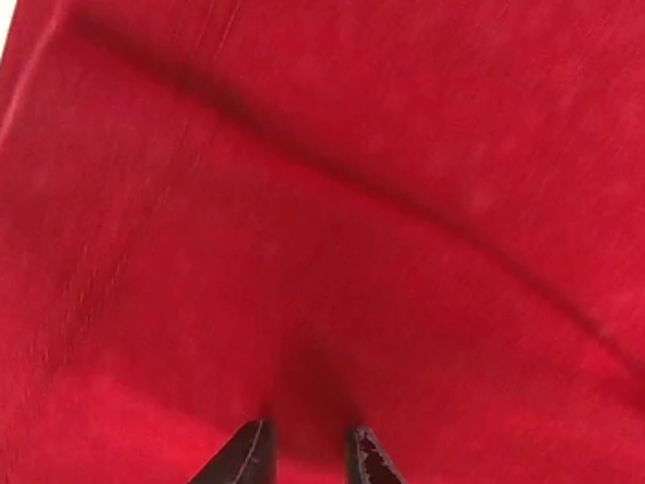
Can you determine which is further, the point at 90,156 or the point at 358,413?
the point at 358,413

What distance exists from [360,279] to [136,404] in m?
0.06

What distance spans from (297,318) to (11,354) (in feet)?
0.21

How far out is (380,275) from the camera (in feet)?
0.46

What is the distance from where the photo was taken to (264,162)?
5.25 inches

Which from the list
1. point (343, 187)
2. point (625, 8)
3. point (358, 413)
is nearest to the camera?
point (625, 8)

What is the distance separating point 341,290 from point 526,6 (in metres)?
0.06

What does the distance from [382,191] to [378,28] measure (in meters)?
0.03

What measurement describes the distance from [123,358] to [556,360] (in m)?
0.09

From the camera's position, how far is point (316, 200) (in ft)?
0.45

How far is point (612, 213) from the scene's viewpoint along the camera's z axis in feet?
0.42

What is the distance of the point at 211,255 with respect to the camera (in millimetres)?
142

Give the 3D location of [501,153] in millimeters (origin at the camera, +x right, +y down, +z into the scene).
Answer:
(31, -15, 127)

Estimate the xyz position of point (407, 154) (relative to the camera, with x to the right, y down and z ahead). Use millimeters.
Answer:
(15, -15, 129)

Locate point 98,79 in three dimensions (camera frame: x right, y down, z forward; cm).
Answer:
(-3.8, -2.7, 12.7)

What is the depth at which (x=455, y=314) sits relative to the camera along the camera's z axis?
0.469 ft

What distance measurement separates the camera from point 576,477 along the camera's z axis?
0.16 meters

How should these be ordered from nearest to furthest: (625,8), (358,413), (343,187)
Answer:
(625,8) → (343,187) → (358,413)

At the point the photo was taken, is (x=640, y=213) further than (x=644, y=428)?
No

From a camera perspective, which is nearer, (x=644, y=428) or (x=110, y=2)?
(x=110, y=2)

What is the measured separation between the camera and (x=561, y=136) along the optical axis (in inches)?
4.91

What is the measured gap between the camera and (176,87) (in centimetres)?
12.8

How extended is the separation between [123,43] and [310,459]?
9.9 cm
